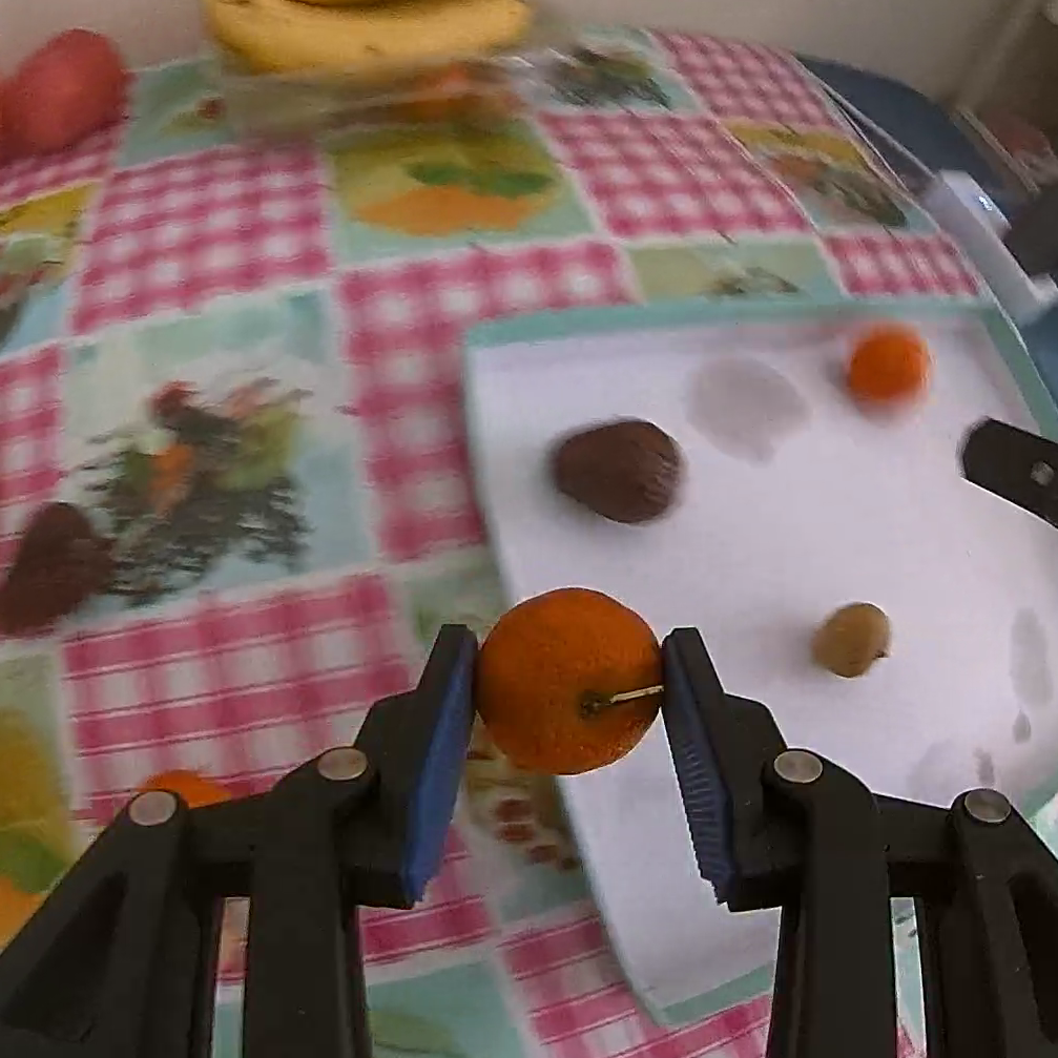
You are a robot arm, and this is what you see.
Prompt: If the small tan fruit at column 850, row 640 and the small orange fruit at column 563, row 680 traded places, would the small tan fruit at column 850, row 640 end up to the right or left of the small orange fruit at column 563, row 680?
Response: left

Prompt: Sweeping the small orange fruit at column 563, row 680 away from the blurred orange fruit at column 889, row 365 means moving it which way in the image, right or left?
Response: left

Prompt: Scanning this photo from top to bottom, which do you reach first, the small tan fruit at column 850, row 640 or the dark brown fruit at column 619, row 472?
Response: the dark brown fruit

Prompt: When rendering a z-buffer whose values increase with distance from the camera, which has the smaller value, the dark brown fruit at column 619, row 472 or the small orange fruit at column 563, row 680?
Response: the small orange fruit

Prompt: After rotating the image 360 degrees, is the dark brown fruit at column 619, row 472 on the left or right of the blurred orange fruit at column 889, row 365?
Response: left

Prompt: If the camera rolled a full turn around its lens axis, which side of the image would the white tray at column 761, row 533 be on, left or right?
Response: right

